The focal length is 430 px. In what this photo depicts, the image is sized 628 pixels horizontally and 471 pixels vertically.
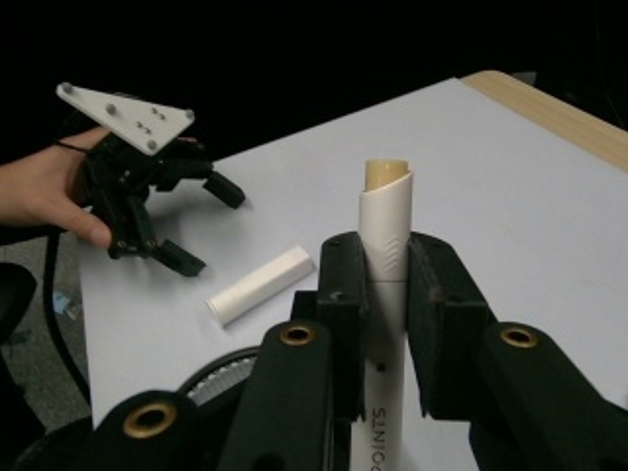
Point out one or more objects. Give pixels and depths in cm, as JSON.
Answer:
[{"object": "tube", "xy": [387, 220], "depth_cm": 9.2}]

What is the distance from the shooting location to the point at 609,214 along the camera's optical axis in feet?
1.188

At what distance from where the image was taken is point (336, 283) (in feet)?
0.258

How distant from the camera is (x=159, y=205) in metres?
0.460

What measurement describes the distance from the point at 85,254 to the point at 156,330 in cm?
13.4

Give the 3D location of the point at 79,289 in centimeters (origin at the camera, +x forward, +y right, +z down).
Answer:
(124.5, -66.1, 15.3)

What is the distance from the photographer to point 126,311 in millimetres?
361

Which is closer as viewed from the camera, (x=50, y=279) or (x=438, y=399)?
(x=438, y=399)

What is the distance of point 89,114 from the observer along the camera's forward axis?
30.3 cm

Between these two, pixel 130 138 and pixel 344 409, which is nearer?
pixel 344 409

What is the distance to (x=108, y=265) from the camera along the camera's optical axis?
403mm

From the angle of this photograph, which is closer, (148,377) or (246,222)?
(148,377)

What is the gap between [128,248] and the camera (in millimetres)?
342

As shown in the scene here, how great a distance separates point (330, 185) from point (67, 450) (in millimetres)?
332

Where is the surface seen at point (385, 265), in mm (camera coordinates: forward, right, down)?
(95, 16, 7)

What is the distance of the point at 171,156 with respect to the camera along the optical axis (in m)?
0.396

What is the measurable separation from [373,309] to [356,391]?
1.04 inches

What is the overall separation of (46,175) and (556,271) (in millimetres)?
413
